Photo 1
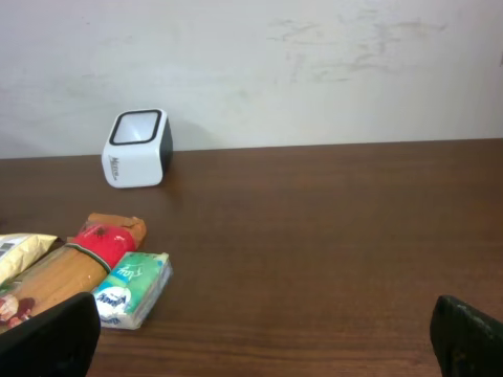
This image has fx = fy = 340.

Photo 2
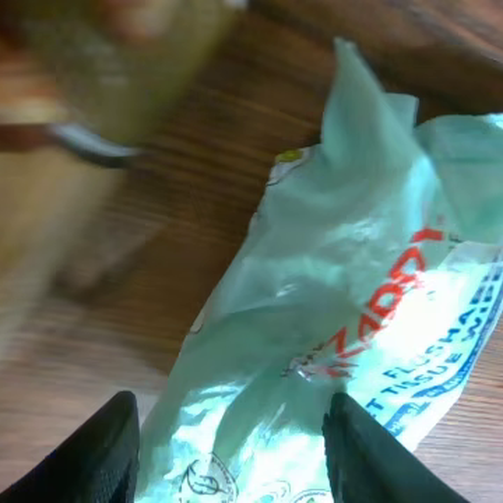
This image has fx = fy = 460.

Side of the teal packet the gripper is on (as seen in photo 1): right
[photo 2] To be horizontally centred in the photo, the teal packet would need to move left.
